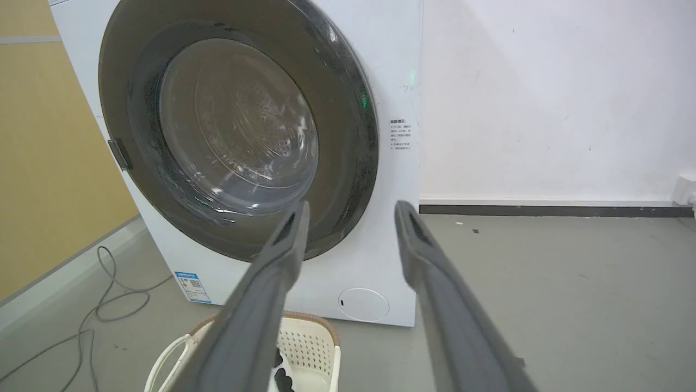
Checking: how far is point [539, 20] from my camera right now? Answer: 68.7 cm
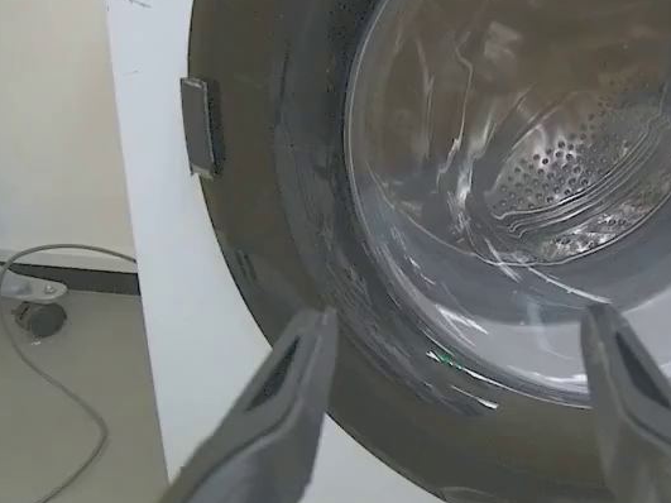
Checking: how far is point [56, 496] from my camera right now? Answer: 76.4 cm
